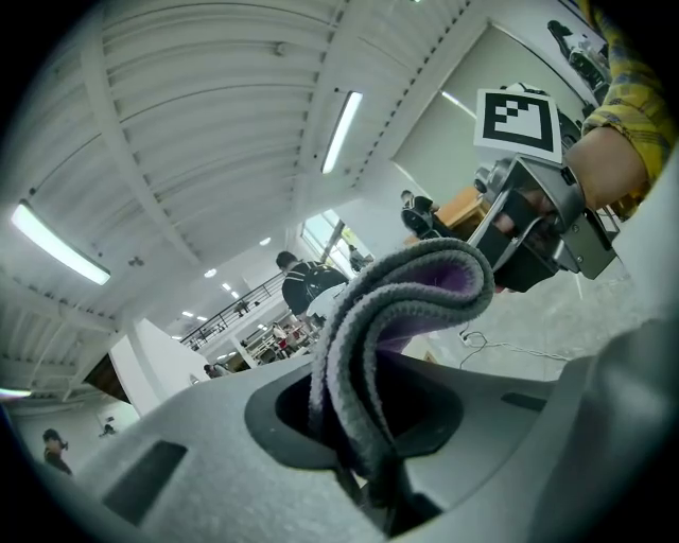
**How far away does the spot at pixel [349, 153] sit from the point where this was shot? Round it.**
Somewhere near 2.7 metres.

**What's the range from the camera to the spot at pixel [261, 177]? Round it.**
I'd estimate 1.9 metres.

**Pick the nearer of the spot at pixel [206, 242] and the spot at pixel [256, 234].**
Pretty sure it's the spot at pixel [206, 242].

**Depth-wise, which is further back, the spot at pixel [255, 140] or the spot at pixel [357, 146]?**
The spot at pixel [357, 146] is farther.

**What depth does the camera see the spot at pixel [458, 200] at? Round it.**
2.4 metres from the camera.

